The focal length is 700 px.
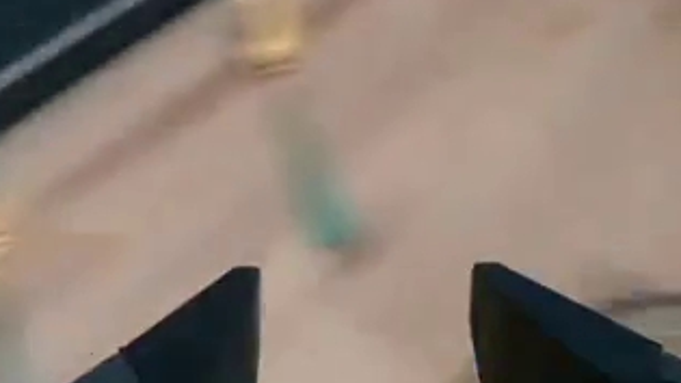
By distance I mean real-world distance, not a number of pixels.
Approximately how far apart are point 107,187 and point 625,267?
12.82 inches

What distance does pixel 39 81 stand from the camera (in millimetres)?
449

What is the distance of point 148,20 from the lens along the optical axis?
1.624ft

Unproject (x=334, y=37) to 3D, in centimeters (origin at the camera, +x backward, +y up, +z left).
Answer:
(-52.0, 11.4, 0.5)

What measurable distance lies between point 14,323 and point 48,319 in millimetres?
18

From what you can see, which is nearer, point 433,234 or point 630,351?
point 630,351

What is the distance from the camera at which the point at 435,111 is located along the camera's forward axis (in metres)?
0.493

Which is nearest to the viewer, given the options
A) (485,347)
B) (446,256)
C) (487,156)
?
(485,347)

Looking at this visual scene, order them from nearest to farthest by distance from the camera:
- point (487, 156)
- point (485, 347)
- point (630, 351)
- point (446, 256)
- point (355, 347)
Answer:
1. point (630, 351)
2. point (485, 347)
3. point (355, 347)
4. point (446, 256)
5. point (487, 156)

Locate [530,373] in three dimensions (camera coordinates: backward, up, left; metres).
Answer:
(-0.086, -0.022, -0.023)

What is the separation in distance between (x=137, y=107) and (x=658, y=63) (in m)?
0.389

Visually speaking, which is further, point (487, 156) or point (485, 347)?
point (487, 156)

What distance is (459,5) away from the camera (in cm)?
55.4

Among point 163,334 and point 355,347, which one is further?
point 355,347

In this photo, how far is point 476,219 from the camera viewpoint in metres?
0.448

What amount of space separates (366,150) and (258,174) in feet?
0.243

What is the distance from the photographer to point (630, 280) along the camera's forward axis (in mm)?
438

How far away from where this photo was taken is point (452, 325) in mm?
407

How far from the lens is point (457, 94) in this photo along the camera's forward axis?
19.83 inches

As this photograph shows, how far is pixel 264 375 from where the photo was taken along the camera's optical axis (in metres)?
0.378

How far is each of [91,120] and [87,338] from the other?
0.497 ft

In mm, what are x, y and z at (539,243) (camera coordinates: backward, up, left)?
(-444, -32, -123)

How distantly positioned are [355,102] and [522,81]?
0.416 feet
